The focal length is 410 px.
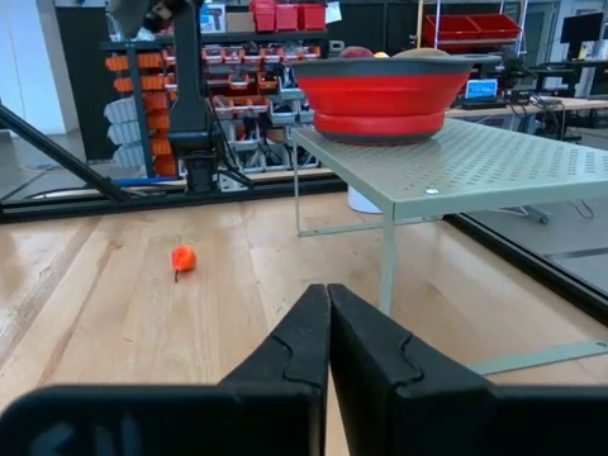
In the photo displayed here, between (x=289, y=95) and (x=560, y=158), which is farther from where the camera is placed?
(x=289, y=95)

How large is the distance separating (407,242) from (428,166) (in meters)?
0.250

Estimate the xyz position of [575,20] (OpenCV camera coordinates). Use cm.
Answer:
(299.2, -228.5, 460.5)

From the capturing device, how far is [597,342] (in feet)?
1.186

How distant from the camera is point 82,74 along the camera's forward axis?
3443 mm

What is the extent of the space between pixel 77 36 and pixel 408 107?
12.907 ft

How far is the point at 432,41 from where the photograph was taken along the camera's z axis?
15.433ft

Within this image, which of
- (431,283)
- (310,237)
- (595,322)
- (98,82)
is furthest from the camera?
(98,82)

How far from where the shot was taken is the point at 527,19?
485.7cm

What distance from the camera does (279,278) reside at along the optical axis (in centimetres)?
48.2

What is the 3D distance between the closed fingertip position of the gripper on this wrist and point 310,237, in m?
0.481

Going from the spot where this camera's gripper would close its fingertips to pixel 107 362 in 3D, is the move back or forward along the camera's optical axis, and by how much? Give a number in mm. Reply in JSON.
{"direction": "forward", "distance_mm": 237}

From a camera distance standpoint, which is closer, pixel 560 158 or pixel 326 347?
pixel 326 347

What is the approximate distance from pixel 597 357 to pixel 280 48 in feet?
7.302

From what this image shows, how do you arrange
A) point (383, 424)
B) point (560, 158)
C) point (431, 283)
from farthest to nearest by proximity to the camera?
1. point (431, 283)
2. point (560, 158)
3. point (383, 424)

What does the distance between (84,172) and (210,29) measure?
1.775 m

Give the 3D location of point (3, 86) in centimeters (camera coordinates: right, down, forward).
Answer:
(-296.6, -139.3, 383.9)

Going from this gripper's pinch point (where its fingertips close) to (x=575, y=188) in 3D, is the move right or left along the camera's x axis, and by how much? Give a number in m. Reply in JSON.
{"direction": "right", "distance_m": 0.180}

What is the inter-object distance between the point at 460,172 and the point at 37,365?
390mm

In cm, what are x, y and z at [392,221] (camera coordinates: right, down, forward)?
(5.6, -0.4, 26.3)

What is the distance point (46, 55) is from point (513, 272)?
4.743 m

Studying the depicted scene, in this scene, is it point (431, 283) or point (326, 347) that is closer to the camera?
point (326, 347)

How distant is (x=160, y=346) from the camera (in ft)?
1.208

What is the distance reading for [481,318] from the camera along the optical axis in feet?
1.315

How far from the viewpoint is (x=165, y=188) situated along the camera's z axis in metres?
0.773

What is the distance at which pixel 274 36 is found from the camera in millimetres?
2177

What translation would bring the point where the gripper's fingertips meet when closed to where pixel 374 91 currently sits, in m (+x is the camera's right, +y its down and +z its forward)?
(0.059, -0.143, 0.266)
